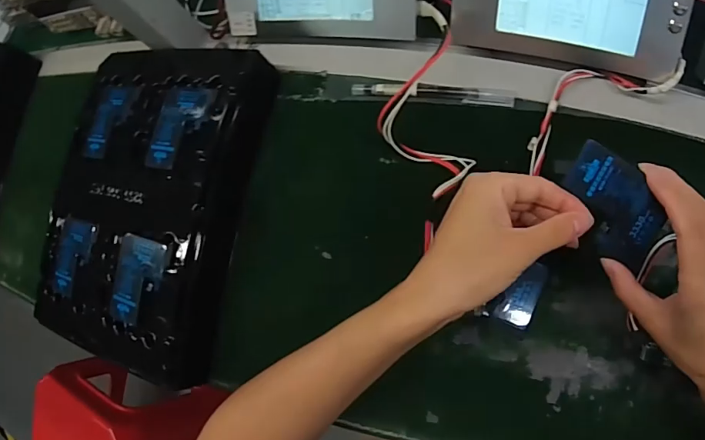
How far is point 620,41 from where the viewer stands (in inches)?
12.19

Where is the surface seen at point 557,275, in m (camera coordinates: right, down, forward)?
(0.157, 0.043, 0.336)

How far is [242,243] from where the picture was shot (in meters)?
0.416

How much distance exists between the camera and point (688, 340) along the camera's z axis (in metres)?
0.221

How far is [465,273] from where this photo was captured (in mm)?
252

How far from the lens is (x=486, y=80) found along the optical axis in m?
0.403

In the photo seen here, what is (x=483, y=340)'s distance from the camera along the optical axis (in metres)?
0.345

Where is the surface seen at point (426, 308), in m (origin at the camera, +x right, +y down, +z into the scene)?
(0.040, 0.048, 0.254)

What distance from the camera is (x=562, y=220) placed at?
0.255 m

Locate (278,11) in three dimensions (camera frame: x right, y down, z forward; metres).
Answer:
(-0.077, -0.193, 0.408)

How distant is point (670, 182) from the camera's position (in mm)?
223

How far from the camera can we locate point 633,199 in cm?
25.6
